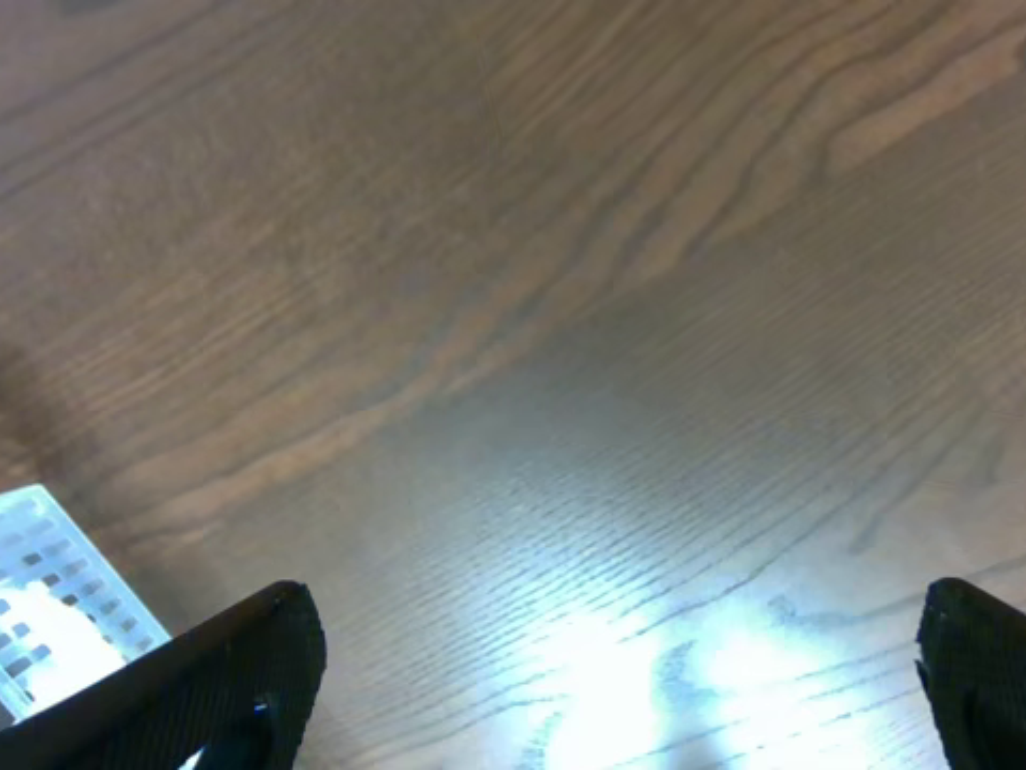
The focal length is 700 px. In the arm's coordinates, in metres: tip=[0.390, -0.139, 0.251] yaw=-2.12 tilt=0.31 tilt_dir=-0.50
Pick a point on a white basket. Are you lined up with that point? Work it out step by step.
White basket: at (41, 623)
Going straight down, the gripper lands at: (617, 386)
Error right in the picture ≈ -0.270 m
Error up in the picture ≈ -0.109 m
Picture right, in the arm's axes = (cos(yaw), sin(yaw)) = (cos(-2.12), sin(-2.12)) = (-0.522, -0.853)
Picture up, in the arm's axes = (-sin(yaw), cos(yaw)) = (0.853, -0.522)
Move = error right × picture right + error up × picture up = -0.270 × (-0.522, -0.853) + (-0.109) × (0.853, -0.522) = (0.048, 0.287) m
New position = tip + move = (0.390, -0.139) + (0.048, 0.287) = (0.438, 0.148) m
Length of the move = √(0.048² + 0.287²) = 0.291 m
Lined up (within 0.02 m)? 0.291 ≥ 0.02, so no
